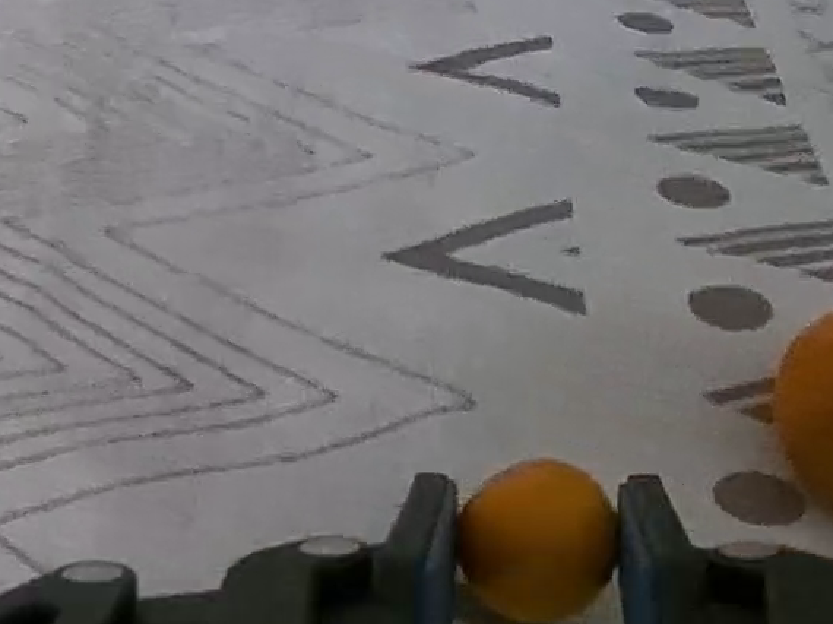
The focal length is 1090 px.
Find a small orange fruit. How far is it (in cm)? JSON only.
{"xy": [541, 531], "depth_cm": 13.3}
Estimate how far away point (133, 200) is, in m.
0.237
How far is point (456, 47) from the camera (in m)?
0.312
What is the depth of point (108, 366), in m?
0.196
